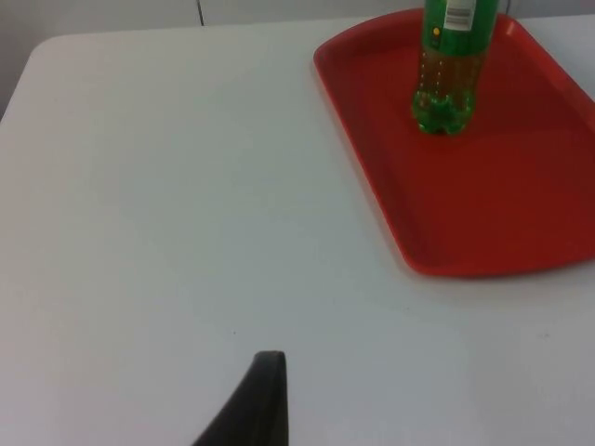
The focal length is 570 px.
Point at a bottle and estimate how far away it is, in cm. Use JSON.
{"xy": [447, 69], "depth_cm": 52.8}
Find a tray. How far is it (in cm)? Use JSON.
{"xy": [520, 214], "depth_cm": 51.4}
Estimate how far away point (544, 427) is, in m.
0.390
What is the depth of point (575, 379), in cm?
41.2
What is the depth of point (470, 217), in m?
0.513
